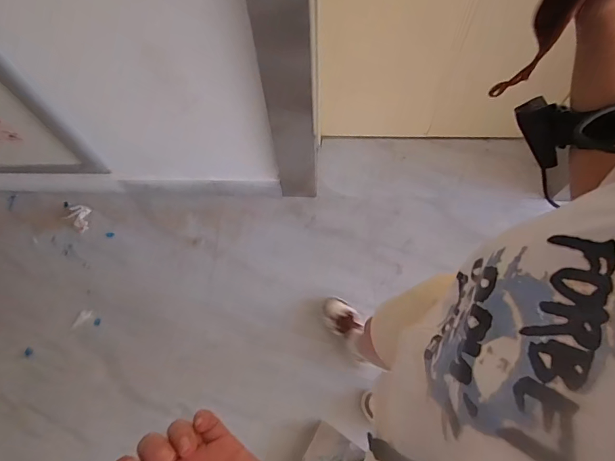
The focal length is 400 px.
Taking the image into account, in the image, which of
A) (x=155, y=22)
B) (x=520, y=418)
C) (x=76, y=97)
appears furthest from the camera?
(x=76, y=97)

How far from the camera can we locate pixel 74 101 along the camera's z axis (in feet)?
3.825

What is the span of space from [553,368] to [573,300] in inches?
1.56

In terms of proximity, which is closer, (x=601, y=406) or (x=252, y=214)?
(x=601, y=406)

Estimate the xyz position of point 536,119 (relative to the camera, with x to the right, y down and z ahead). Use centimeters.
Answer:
(23.1, -11.2, 39.9)

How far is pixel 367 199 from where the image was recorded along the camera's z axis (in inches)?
62.78

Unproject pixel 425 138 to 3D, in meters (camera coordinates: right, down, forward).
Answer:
(0.503, -0.390, 1.680)

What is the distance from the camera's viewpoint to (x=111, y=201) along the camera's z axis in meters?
1.566

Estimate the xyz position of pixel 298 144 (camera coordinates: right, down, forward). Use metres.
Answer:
(-0.036, -0.328, 1.516)

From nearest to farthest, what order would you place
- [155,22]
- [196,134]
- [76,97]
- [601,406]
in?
[601,406]
[155,22]
[76,97]
[196,134]

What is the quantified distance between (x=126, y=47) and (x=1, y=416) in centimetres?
124.5

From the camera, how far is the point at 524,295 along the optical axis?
243 mm

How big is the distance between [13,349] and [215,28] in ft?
4.293

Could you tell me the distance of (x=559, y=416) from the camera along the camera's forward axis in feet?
0.633

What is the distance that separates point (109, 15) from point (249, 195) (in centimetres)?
78.2

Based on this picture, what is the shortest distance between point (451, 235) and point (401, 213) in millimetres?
206

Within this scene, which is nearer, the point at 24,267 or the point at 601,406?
the point at 601,406

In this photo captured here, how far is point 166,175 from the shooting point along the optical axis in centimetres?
149.8

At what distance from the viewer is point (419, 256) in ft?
4.878

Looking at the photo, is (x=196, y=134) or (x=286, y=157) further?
(x=286, y=157)

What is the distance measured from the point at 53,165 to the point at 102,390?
80.6cm

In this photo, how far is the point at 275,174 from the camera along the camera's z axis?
4.828 ft

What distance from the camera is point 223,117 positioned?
1.248 meters
